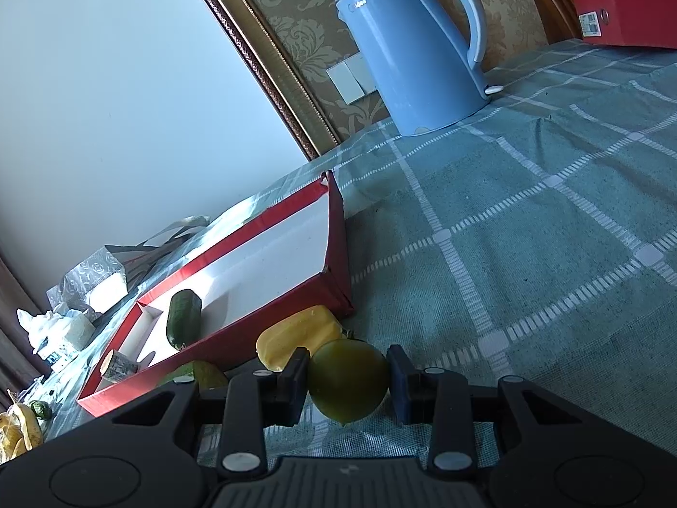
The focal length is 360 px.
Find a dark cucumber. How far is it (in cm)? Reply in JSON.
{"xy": [183, 319], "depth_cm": 30.0}
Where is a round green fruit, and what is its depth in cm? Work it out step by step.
Position in the image: (346, 369)
Endpoints: (329, 418), (364, 342)
Size in the image = sqrt((364 - 329)**2 + (418 - 342)**2) = 84 px
True size ~ 3.0 cm
Depth = focal length * true size / size in the image = 360 * 3.0 / 84 = 12.9 cm
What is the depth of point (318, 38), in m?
0.628
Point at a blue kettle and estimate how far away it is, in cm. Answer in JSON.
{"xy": [429, 80], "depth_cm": 40.4}
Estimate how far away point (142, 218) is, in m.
0.892
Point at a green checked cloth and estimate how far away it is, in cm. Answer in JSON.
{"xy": [553, 239], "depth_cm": 17.4}
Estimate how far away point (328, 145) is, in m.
0.736
